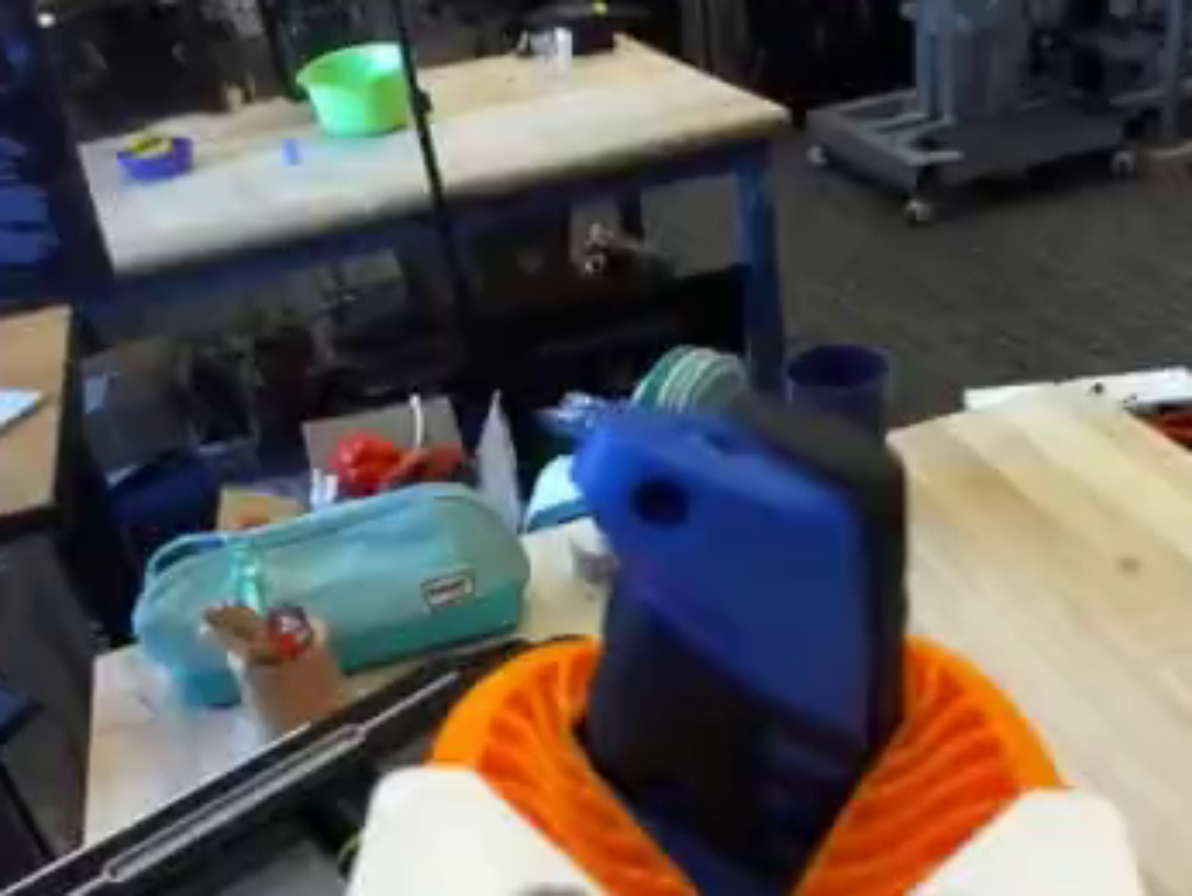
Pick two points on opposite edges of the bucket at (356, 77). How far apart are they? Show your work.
Real size ≈ 18.4 cm
Edge pixels: (311, 99), (403, 84)
Size in the image = √((403 - 311)² + (99 - 84)²) = 93 px
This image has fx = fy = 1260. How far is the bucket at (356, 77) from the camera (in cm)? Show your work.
Depth = focal length · real size / size in the image = 1260 · 18.4 / 93 = 249.3 cm
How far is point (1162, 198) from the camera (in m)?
3.794
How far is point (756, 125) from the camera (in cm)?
225.4
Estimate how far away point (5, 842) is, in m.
1.451
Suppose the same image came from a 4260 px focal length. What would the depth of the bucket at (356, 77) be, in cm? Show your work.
Depth = focal length · real size / size in the image = 4260 · 18.4 / 93 = 842.8 cm
